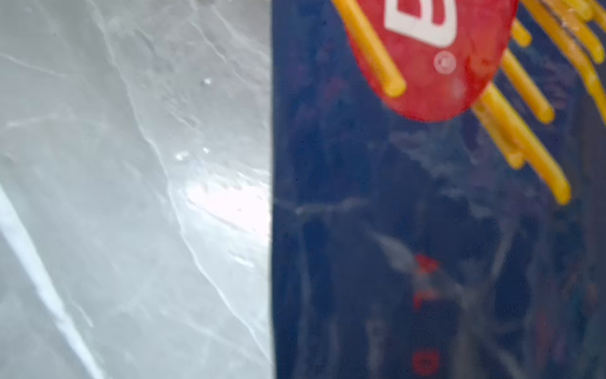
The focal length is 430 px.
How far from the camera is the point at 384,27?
0.239ft

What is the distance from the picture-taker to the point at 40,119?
172mm

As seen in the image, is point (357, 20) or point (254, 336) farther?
point (254, 336)

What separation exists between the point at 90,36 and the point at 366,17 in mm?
119

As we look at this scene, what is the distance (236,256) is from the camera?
16.4 cm

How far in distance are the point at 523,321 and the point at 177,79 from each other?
12.9 centimetres

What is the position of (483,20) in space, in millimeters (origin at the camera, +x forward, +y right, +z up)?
(73, 33, 29)

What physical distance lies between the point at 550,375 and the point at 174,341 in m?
0.133

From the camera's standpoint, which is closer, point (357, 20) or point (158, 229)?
point (357, 20)

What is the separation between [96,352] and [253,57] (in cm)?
10.6

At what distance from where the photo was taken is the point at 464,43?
0.235 feet

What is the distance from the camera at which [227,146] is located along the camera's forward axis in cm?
15.7

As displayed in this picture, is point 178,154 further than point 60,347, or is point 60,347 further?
point 60,347

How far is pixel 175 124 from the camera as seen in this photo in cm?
16.0

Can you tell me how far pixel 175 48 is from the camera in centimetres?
15.5

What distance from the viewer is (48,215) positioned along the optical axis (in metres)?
0.178

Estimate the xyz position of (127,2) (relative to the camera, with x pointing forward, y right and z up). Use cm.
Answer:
(15.7, -5.5, 5.8)

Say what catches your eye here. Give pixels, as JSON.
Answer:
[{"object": "narrow pasta box", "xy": [448, 263]}]
